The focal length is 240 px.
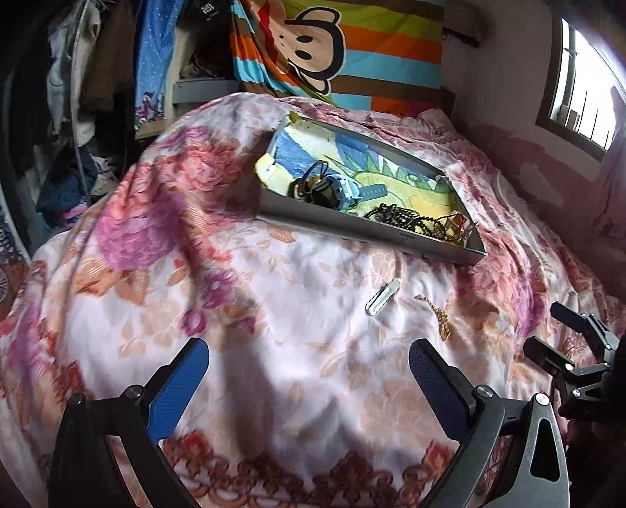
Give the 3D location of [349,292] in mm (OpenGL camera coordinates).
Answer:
(38, -19, -223)

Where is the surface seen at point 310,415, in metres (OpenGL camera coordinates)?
(0.000, -0.083, -0.122)

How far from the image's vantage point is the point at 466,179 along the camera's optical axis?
28.26 inches

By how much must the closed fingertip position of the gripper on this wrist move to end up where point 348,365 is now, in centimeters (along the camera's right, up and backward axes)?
(3.1, -3.7, -4.4)

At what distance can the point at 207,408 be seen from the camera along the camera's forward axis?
12.5 centimetres

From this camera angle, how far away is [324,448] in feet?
0.345

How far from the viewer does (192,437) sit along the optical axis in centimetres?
10.9

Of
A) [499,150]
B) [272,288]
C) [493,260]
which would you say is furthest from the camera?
[499,150]

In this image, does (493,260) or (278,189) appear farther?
(493,260)

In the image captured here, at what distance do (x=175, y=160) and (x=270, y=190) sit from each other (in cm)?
20.2

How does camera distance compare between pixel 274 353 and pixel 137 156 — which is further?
pixel 137 156

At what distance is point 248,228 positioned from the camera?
23.3 cm

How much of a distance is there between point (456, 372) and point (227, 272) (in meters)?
0.162

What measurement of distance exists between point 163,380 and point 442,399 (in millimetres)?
103

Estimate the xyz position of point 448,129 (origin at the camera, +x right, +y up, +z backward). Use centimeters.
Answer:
(91.6, 94.0, -117.6)

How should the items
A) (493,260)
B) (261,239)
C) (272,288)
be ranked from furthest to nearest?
(493,260) → (261,239) → (272,288)

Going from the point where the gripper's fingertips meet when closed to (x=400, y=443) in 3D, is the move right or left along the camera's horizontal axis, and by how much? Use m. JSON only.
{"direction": "right", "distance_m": 0.051}

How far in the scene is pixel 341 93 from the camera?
1.242 meters

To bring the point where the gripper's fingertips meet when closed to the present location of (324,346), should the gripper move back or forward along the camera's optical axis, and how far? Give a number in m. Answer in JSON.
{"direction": "forward", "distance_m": 0.052}

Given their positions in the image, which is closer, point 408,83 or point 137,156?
point 137,156

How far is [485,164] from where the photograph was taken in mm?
946

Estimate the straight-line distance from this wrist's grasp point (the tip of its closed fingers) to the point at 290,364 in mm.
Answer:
41

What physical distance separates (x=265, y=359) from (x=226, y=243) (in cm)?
11.6

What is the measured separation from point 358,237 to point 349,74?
5.031 ft

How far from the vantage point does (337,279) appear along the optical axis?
22.8cm

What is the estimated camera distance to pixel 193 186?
0.280m

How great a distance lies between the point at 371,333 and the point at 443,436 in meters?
0.111
